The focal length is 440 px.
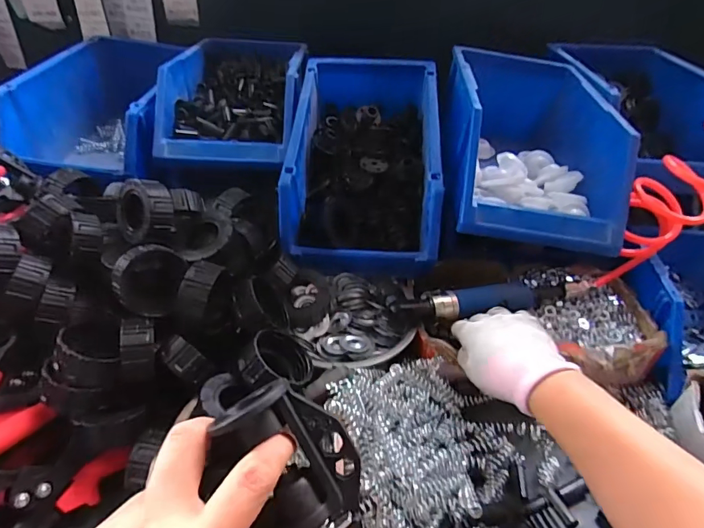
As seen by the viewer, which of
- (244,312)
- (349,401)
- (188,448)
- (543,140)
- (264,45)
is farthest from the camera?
(264,45)

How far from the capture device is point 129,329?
39.5 centimetres

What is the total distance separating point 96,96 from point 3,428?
0.67m

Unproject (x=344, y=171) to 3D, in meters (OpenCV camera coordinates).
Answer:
(-0.012, -0.135, 0.635)

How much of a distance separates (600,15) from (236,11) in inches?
30.75

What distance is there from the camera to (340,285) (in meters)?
0.58

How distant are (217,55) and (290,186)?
43.2 centimetres

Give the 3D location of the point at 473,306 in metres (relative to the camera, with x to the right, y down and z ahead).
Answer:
(0.142, 0.050, 0.511)

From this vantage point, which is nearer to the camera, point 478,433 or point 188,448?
point 188,448

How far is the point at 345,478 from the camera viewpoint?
0.23 m

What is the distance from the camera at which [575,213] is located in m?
0.55

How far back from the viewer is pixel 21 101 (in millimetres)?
638

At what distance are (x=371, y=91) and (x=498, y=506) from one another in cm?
61.1

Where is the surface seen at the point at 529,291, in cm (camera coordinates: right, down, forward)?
(21.0, 3.3, 51.7)

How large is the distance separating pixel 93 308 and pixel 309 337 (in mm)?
231

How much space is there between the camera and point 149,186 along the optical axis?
18.21 inches

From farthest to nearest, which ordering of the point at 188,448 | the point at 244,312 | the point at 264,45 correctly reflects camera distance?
the point at 264,45
the point at 244,312
the point at 188,448

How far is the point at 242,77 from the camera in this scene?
77.2 cm

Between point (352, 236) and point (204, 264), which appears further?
point (352, 236)

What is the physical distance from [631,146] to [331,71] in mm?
455

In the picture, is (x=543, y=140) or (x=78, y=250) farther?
(x=543, y=140)

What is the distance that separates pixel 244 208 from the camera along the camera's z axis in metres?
0.55

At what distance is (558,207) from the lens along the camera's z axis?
56.4 centimetres
